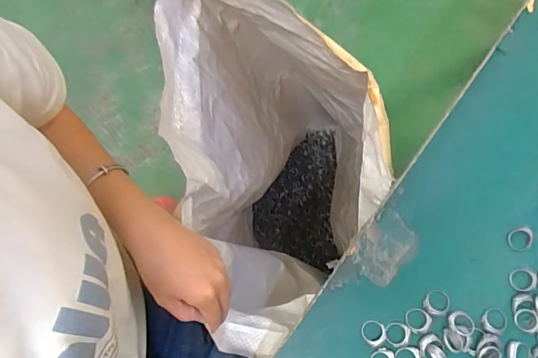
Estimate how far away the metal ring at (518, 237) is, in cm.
39.8
